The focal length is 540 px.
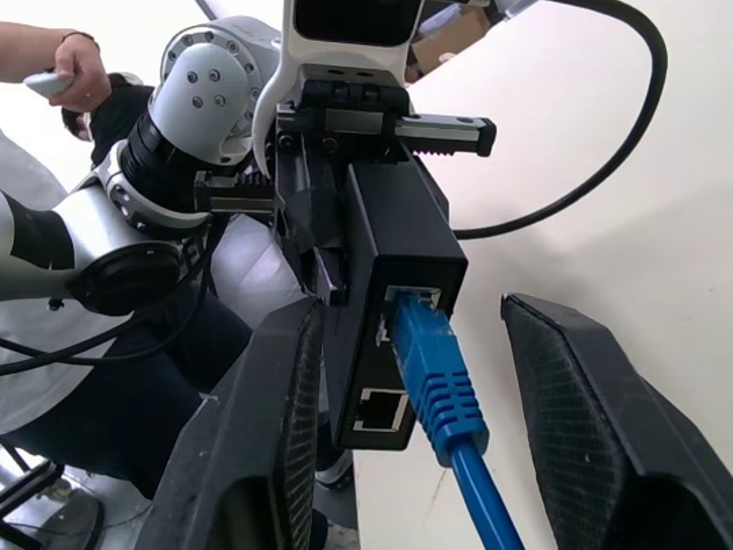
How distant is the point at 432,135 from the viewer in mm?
169

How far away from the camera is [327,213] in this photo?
0.438 ft

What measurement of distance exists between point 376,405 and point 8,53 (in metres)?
0.932

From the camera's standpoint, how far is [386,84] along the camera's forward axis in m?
0.166

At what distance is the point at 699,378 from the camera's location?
0.684ft

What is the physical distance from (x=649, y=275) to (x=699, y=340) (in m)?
0.045

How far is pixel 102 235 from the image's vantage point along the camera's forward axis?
0.297m

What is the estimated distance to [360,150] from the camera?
0.161 meters

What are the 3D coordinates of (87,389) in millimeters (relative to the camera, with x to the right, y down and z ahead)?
(-373, 152, 709)

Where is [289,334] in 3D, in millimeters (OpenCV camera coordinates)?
(-12, 9, 81)

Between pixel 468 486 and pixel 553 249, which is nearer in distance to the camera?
pixel 468 486

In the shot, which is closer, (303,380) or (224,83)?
(303,380)

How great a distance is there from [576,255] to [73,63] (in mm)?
755

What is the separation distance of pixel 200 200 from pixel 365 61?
0.076 meters

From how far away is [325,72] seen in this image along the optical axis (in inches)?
6.49

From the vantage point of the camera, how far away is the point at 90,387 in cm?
71.0

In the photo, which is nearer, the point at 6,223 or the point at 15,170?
the point at 6,223
